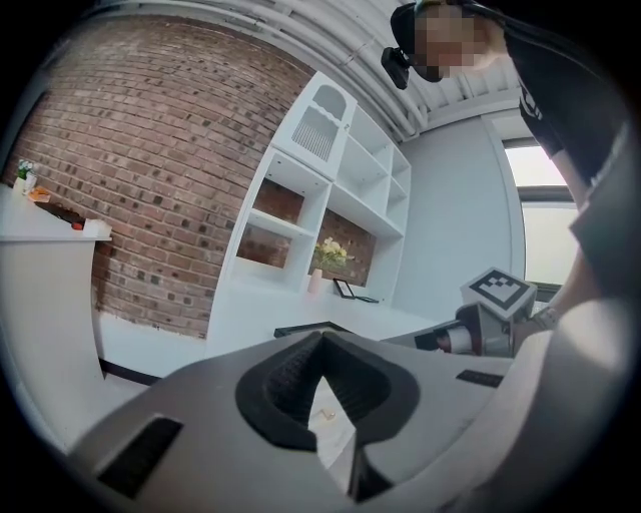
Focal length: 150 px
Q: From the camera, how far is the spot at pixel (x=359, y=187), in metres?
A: 1.020 m
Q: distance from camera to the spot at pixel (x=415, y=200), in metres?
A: 1.255 m
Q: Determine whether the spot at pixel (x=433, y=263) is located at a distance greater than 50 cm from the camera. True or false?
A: True
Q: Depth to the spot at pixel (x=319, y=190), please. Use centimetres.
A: 65.1 cm
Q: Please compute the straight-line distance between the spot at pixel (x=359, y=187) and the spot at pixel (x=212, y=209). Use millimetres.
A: 927 mm
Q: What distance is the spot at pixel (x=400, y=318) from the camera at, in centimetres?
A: 64.5 cm
